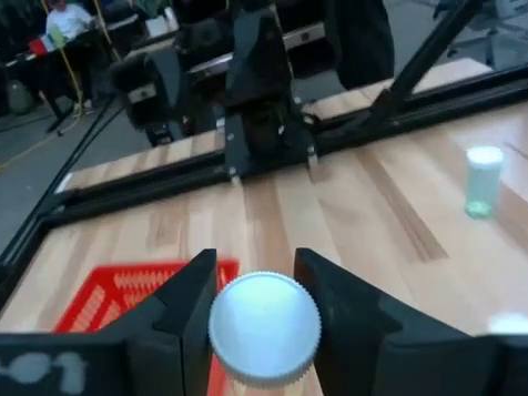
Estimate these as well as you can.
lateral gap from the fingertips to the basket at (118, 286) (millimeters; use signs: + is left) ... 118
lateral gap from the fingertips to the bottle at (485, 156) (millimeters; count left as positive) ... -209
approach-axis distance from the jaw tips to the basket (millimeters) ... 205
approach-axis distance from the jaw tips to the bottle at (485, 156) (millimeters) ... 203
